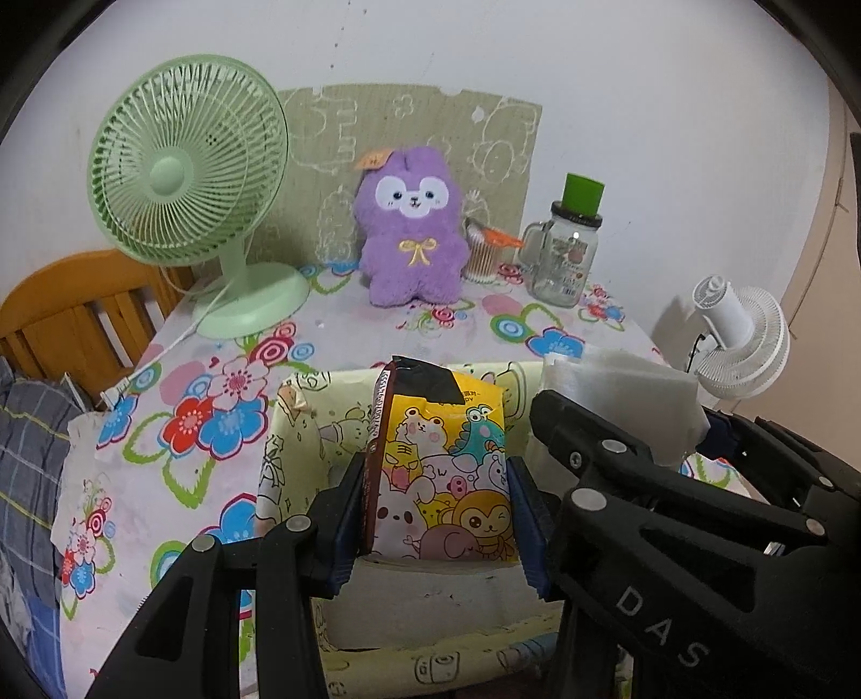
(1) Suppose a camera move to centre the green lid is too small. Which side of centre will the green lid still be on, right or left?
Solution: right
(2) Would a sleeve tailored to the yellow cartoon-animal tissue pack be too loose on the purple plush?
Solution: no
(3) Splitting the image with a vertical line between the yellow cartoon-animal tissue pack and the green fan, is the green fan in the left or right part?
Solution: left
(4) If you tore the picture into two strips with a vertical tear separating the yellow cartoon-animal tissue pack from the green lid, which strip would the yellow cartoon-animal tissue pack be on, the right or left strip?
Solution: left
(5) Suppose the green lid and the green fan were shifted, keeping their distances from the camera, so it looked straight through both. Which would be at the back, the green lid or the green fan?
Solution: the green lid
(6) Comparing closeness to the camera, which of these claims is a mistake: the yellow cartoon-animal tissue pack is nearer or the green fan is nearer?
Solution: the green fan is nearer
